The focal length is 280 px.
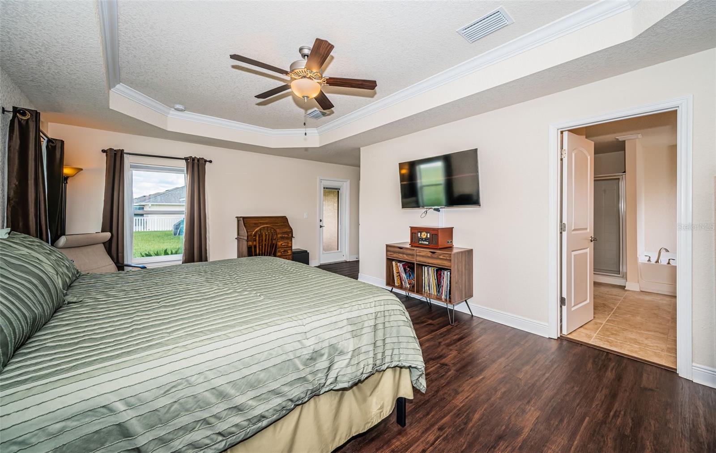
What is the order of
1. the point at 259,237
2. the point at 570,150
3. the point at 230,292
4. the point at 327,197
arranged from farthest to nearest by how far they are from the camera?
the point at 327,197
the point at 259,237
the point at 570,150
the point at 230,292

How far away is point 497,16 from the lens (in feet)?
6.59

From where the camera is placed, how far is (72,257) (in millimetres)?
2871

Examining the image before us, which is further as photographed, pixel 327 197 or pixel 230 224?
pixel 327 197

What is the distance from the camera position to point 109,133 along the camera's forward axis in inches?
155

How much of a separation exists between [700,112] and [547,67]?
105 cm

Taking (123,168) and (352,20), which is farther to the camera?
(123,168)

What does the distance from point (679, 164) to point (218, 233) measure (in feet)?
18.4

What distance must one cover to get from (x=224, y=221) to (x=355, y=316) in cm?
427

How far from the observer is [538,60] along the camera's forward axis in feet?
7.45

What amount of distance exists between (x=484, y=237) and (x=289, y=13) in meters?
2.86

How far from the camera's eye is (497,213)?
10.4 ft

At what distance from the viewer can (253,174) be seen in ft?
17.3

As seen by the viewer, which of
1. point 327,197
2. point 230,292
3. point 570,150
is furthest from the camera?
point 327,197

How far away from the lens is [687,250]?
6.73ft

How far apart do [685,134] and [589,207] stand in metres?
1.14

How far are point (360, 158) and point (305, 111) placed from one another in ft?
4.54

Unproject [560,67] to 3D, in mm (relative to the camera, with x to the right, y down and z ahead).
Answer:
(1590, -1243, 2219)

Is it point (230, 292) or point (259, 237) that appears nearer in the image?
point (230, 292)

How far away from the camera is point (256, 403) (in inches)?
42.3

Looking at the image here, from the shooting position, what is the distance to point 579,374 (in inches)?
83.5

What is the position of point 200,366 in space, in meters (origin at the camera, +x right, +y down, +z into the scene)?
(-0.54, 0.48, 0.97)

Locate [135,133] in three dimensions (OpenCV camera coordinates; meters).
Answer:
(-3.18, -1.33, 4.05)
